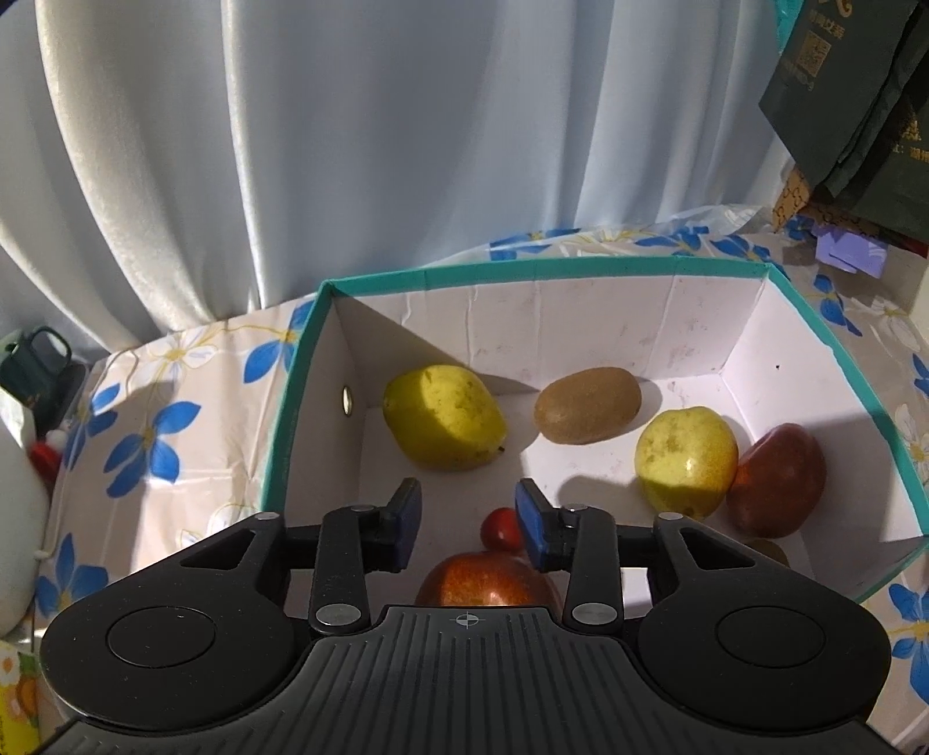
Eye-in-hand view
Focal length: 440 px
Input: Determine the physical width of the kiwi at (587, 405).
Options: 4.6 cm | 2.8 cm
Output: 4.6 cm
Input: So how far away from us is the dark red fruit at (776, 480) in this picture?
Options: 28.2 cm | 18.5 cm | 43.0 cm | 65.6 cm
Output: 18.5 cm
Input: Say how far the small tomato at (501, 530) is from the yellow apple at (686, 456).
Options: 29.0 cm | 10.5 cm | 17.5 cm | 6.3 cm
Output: 10.5 cm
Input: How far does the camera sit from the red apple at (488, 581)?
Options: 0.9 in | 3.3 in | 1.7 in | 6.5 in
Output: 6.5 in
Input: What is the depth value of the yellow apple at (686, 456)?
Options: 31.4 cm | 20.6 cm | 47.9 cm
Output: 20.6 cm
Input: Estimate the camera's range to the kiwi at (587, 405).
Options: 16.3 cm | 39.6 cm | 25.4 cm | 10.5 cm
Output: 25.4 cm
